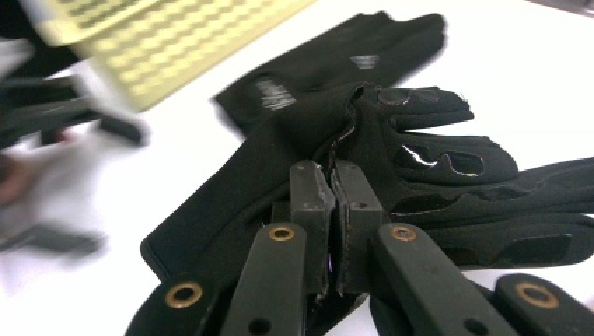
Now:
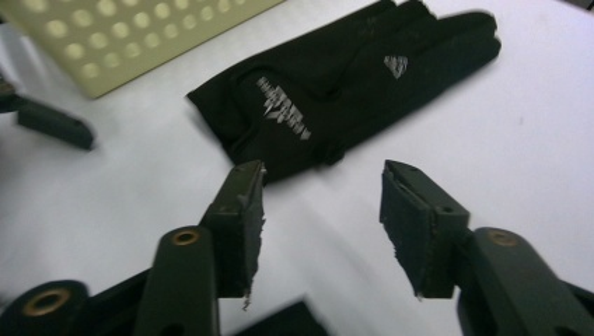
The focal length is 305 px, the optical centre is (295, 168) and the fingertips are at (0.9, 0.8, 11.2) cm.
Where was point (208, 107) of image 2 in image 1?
[228, 105]
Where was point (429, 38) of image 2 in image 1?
[390, 39]
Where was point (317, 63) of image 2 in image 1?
[305, 66]
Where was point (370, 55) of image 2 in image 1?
[345, 56]
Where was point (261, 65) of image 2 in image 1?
[264, 72]
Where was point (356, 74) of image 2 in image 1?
[334, 71]
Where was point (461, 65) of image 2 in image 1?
[415, 56]
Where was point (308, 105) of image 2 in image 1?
[299, 96]
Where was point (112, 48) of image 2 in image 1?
[155, 71]
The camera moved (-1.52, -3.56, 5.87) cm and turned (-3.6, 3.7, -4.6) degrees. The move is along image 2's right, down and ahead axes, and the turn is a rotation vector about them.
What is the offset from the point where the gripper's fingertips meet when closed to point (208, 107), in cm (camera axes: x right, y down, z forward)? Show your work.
Same point in image 1: (228, 105)
Lens distortion: small
Corrected for the turn = (228, 105) rotated by (3.6, -3.7, 4.6) degrees = (212, 77)
Parallax in y = 77 - 107 = -30 px
Pixels from centre = 77 - 168 = -91 px
Depth = (focal length · move down - pixels from centre · move ahead) / parallax = (305 · (-3.56) - (-91) · 5.87) / (-30) = (-1085.8 - (-534.17)) / (-30) = -551.63 / (-30) = 18.4 cm
Right of the camera = (x - centre x) · depth / focal length = (208 - 295) · 18.4 / 305 = -5.2 cm
Down from the camera = (y - centre y) · depth / focal length = (107 - 168) · 18.4 / 305 = -3.7 cm
Offset = (right, down, depth) - fingertips = (-5.2, -3.7, 18.4) - (0.9, 0.8, 11.2) = (-6.1, -4.5, 7.2) cm
Would the fingertips close on that exact spot? no
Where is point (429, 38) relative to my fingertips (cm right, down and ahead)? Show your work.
Same point in image 1: (390, 39)
Lens distortion: small
Corrected for the turn = (390, 39) rotated by (3.6, -3.7, 4.6) degrees = (382, 26)
Parallax in x = 382 - 429 = -47 px
Pixels from centre = 382 - 295 = 87 px
Depth = (focal length · move right - pixels from centre · move ahead) / parallax = (305 · (-1.52) - 87 · 5.87) / (-47) = (-463.6 - 510.69) / (-47) = -974.29 / (-47) = 20.7 cm
Right of the camera = (x - centre x) · depth / focal length = (429 - 295) · 20.7 / 305 = 9.1 cm
Down from the camera = (y - centre y) · depth / focal length = (38 - 168) · 20.7 / 305 = -8.8 cm
Offset = (right, down, depth) - fingertips = (9.1, -8.8, 20.7) - (0.9, 0.8, 11.2) = (8.2, -9.6, 9.5) cm
Would the fingertips close on that exact spot? no
